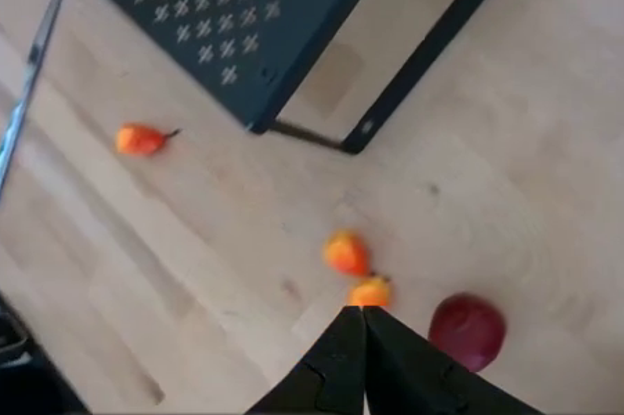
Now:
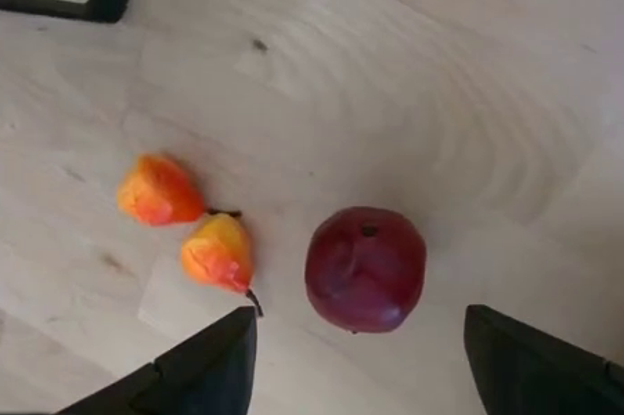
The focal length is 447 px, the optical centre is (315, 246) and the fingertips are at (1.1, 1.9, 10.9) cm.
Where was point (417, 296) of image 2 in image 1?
[495, 355]
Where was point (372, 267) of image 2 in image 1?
[475, 331]
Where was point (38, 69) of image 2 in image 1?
[294, 164]
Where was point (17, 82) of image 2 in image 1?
[278, 167]
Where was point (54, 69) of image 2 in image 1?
[304, 166]
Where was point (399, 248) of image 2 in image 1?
[492, 325]
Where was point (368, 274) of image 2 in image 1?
[471, 334]
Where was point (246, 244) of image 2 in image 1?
[389, 299]
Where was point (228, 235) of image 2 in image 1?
[383, 290]
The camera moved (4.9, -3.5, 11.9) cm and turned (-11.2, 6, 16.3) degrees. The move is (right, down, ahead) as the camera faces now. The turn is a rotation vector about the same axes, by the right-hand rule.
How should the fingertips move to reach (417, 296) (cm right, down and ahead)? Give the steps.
Match in image 1: (495, 355)
Lens distortion: small
With the camera's turn undone = (495, 355) rotated by (11.2, -6, -16.3) degrees = (450, 219)
Shift in y = 219 - 296 = -77 px
Pixels from centre = 219 - 246 = -27 px
Depth = (focal length · move down - pixels from centre · move ahead) / shift = (447 · (-3.5) - (-27) · 11.9) / (-77) = (-1564.5 - (-321.3)) / (-77) = -1243.2 / (-77) = 16.1 cm
Right of the camera = (x - centre x) · depth / focal length = (417 - 315) · 16.1 / 447 = 3.7 cm
Down from the camera = (y - centre y) · depth / focal length = (296 - 246) · 16.1 / 447 = 1.8 cm
Offset = (right, down, depth) - fingertips = (3.7, 1.8, 16.1) - (1.1, 1.9, 10.9) = (2.6, -0.1, 5.2) cm
Between the fingers? no
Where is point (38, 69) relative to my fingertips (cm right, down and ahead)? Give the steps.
Match in image 1: (294, 164)
Lens distortion: small
With the camera's turn undone = (294, 164) rotated by (11.2, -6, -16.3) degrees = (208, 85)
Shift in x = 208 - 38 = 170 px
Pixels from centre = 208 - 315 = -107 px
Depth = (focal length · move right - pixels from centre · move ahead) / shift = (447 · 4.9 - (-107) · 11.9) / 170 = (2190.3 - (-1273.3)) / 170 = 3463.6 / 170 = 20.4 cm
Right of the camera ≈ -12.8 cm
Down from the camera ≈ -8.2 cm
Offset = (right, down, depth) - fingertips = (-12.8, -8.2, 20.4) - (1.1, 1.9, 10.9) = (-13.9, -10.1, 9.5) cm
Between the fingers? no
